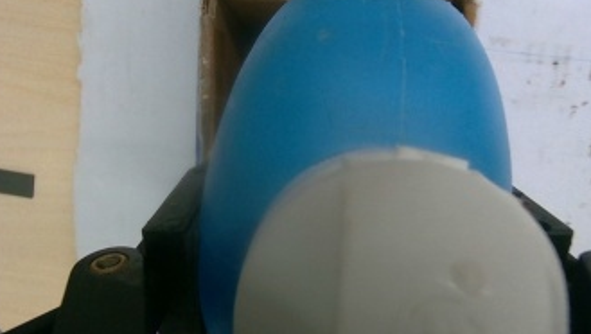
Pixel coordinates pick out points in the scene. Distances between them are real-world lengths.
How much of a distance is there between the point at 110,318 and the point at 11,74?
341 mm

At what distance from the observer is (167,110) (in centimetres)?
31.2

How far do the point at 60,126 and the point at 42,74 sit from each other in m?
0.044

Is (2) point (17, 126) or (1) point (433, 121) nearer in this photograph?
(1) point (433, 121)

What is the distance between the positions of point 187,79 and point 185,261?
0.245 meters

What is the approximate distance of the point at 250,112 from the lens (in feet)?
0.276

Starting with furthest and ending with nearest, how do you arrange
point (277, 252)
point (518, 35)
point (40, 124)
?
1. point (40, 124)
2. point (518, 35)
3. point (277, 252)

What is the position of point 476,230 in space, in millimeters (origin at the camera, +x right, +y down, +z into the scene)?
(29, 10, 63)

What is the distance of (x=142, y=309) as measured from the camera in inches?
2.72

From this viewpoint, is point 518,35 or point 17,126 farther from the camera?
point 17,126

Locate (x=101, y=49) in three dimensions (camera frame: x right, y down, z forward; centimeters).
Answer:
(-15.2, -9.2, 30.4)

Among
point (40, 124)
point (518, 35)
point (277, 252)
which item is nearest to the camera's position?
point (277, 252)

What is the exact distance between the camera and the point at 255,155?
8.0 centimetres

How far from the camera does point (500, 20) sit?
0.300 m

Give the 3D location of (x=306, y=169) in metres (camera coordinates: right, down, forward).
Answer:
(0.002, 0.000, 0.075)

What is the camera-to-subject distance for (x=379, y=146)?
0.073 meters

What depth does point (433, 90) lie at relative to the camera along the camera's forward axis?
3.10 inches

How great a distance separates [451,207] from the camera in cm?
6.4

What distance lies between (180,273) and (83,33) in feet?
0.939

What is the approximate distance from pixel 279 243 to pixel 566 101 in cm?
33.9

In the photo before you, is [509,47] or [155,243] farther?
[509,47]

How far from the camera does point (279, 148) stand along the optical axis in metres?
0.078

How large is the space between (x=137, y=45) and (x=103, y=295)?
0.902 ft
